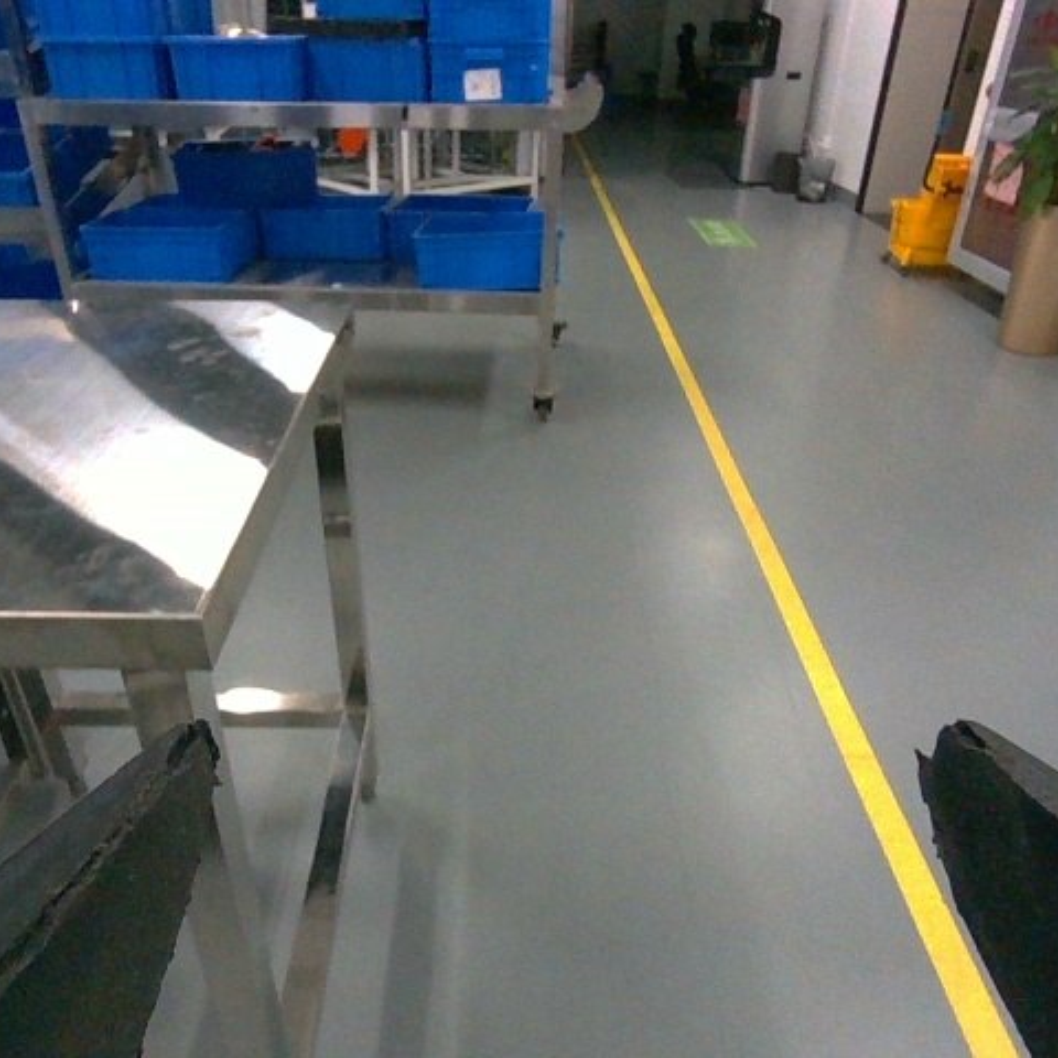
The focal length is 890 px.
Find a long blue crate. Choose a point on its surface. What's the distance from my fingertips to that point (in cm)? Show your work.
Where the fingertips would meet: pixel (560, 748), depth ≈ 10.1 cm
Long blue crate: pixel (508, 71), depth ≈ 241.7 cm
Ahead = object depth − fingertip depth = 241.7 − 10.1 = 231.6 cm
Right of the fingertips ≈ 6.4 cm
Down from the fingertips ≈ -132.8 cm
Total distance = √(ahead² + right² + down²) = √(231.6² + 6.4² + (-132.8)²) = 267.0 cm
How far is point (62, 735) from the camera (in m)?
1.34
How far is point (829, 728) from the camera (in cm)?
154.8
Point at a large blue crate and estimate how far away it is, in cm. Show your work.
Pixel: (214, 67)
Edges: (173, 68), (305, 68)
Size in the image = 305 − 173 = 132 px
Actual size ≈ 35.4 cm
Depth = focal length × actual size ÷ size in the image = 890 × 35.4 ÷ 132 = 238.7 cm
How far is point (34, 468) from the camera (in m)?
0.65
